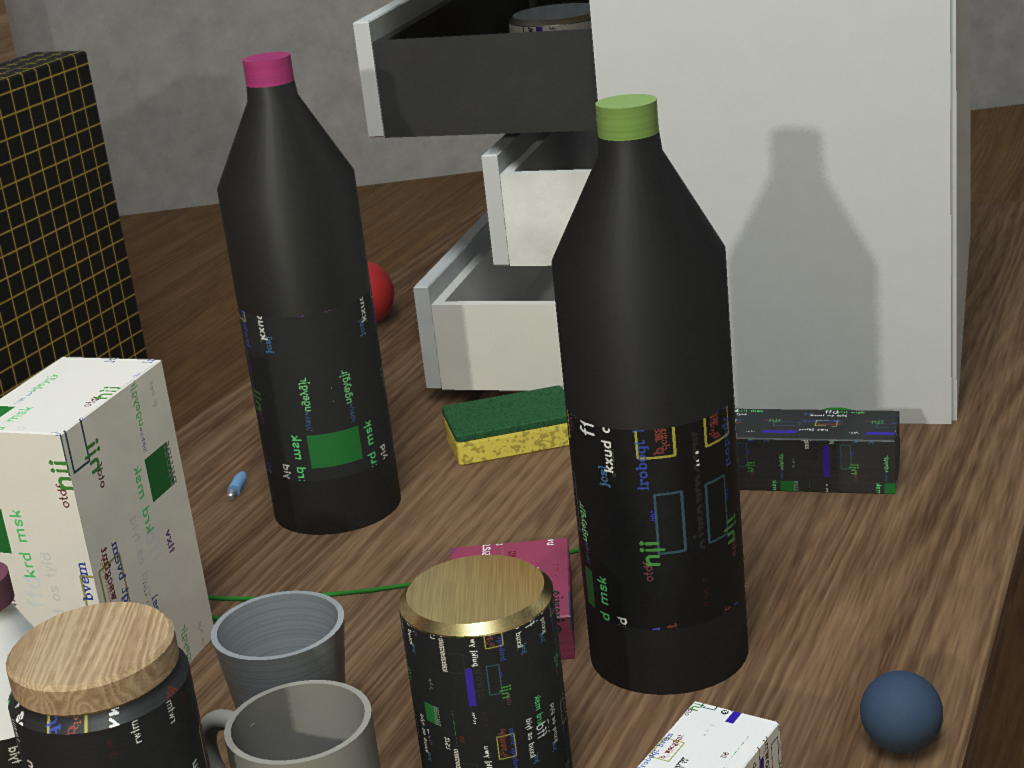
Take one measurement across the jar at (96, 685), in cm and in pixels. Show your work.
Real size ≈ 7.3 cm
Edge pixels: (10, 685), (192, 685)
Apparent size = 192 - 10 = 182 px
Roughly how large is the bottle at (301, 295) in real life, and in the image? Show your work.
Real size ≈ 31.6 cm
Edge pixels: (266, 53), (337, 533)
Apparent size = √((337 - 266)² + (533 - 53)²) = 485 px
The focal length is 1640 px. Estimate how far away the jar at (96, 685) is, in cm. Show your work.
Distance from the camera = focal length · real size / apparent size = 1640 · 7.3 / 182 = 65.8 cm
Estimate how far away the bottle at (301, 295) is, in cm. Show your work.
Distance from the camera = focal length · real size / apparent size = 1640 · 31.6 / 485 = 106.9 cm
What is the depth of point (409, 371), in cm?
135.3
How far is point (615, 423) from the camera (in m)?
0.818
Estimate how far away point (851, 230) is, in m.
1.114
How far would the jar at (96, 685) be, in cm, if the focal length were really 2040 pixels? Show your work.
Distance from the camera = focal length · real size / apparent size = 2040 · 7.3 / 182 = 81.8 cm
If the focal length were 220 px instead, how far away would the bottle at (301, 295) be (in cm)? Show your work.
Distance from the camera = focal length · real size / apparent size = 220 · 31.6 / 485 = 14.3 cm
